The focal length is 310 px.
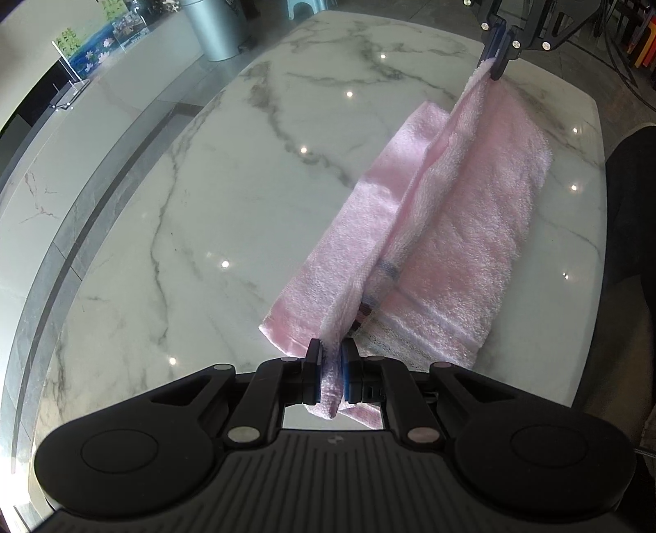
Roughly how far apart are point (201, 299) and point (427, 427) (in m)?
0.239

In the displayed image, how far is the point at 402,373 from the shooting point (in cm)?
9.3

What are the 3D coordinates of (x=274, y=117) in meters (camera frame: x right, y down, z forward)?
(-0.069, -0.181, 0.317)

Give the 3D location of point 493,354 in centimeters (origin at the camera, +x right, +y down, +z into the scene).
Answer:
(12.2, 6.2, 20.7)

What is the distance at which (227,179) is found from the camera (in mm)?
294

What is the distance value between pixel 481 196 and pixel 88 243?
1.180 meters

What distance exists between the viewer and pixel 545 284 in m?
0.217

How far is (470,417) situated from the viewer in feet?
0.205

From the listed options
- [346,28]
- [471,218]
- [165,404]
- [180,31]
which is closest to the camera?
[165,404]

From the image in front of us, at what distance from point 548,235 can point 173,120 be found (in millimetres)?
1271

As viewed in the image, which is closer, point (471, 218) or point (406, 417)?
point (406, 417)

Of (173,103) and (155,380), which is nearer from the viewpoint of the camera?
(155,380)

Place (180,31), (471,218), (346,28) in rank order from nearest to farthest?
1. (471,218)
2. (346,28)
3. (180,31)

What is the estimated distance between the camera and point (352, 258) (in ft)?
0.786

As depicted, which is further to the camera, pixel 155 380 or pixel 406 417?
pixel 155 380

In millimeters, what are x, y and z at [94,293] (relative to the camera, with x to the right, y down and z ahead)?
(-277, 23, 275)

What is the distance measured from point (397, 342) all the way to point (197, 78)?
1421 millimetres

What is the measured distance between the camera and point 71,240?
861 millimetres

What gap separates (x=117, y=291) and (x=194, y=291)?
0.351 feet

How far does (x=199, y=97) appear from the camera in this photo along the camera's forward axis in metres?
1.017

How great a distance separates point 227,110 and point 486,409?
1.315 feet

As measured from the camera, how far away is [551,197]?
0.245m

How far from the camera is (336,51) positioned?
351 mm
